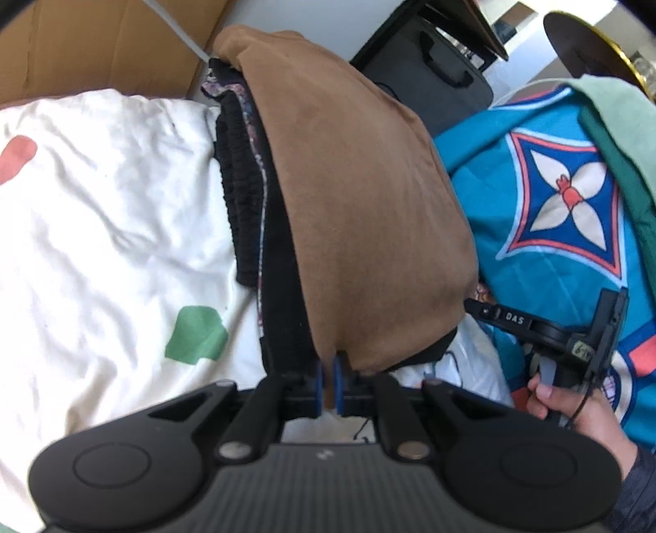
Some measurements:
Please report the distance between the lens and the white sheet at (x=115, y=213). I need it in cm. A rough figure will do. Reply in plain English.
The white sheet at (x=115, y=213) is at a depth of 17 cm.

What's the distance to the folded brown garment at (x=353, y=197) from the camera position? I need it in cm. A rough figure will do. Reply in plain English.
From the viewpoint of this photo, the folded brown garment at (x=353, y=197) is 16 cm away.

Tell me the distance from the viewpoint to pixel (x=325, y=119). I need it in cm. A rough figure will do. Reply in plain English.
The distance between the lens and pixel (x=325, y=119) is 17 cm.

